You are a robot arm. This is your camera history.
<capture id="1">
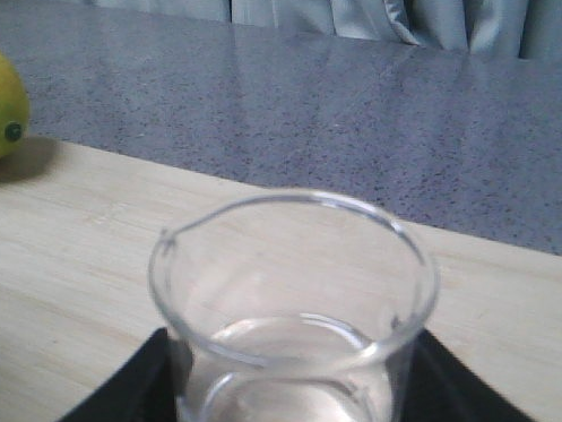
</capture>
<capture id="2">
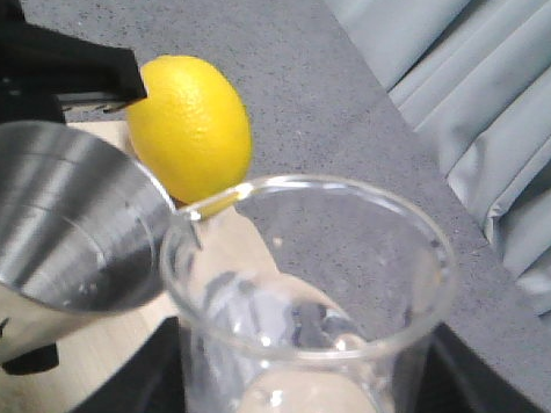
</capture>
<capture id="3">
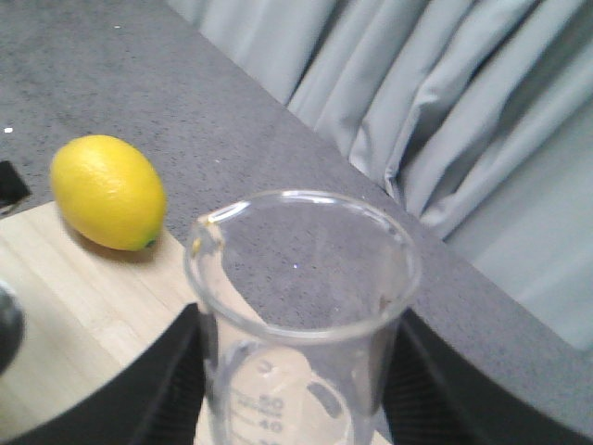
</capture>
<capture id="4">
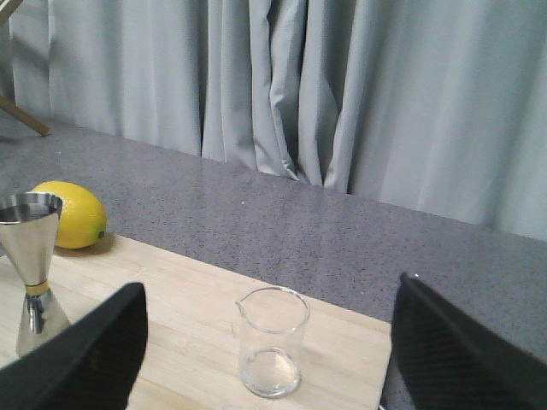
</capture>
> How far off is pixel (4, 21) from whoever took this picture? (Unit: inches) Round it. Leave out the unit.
27
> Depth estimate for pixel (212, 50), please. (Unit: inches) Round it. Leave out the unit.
27
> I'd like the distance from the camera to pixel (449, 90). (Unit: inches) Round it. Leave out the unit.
23
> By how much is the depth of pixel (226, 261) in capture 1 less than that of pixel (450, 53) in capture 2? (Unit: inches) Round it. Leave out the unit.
15
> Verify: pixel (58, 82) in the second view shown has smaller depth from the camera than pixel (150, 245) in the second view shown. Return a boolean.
false
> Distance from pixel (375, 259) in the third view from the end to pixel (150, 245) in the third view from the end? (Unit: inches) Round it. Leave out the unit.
2
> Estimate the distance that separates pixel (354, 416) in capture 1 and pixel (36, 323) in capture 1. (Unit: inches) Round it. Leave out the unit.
4
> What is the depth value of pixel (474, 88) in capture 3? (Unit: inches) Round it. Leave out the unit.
19
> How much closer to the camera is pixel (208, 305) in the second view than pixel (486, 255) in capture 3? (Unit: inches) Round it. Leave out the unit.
18
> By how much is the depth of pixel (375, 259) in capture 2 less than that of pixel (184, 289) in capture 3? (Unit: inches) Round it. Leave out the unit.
8
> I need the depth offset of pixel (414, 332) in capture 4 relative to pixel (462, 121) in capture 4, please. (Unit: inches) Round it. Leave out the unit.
-19
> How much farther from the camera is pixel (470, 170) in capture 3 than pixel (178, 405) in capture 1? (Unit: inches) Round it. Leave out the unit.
17
